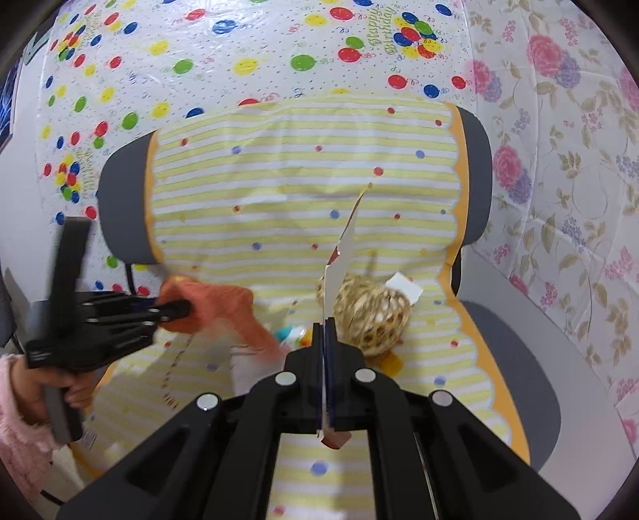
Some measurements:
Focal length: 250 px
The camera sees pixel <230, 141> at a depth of 13 inches.
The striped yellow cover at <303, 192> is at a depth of 14 inches.
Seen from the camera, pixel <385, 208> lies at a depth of 15 inches.
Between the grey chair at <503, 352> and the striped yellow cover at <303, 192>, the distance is 15 inches.
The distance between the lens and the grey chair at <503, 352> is 10 inches.
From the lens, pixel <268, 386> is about 3 inches away.
